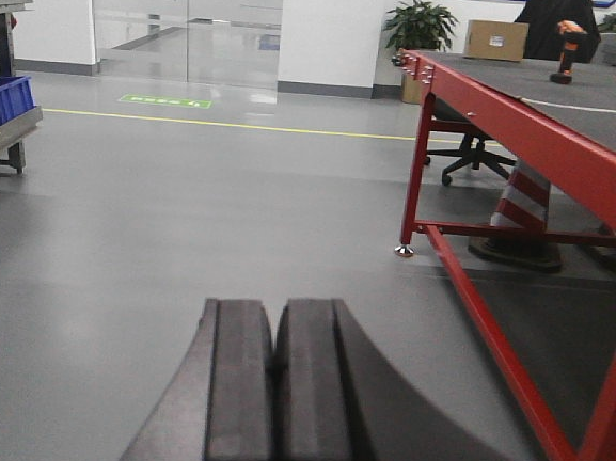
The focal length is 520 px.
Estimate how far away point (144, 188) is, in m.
2.628
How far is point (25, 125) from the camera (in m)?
2.359
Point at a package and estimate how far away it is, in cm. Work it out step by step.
Location: (491, 40)
Edges: (466, 37), (524, 42)
Size in the image = √((524 − 466)² + (42 − 37)²) = 58 px
Actual size ≈ 23.8 cm
Distance from the camera = focal length × actual size / size in the image = 520 × 23.8 / 58 = 213.4 cm
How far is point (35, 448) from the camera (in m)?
1.185
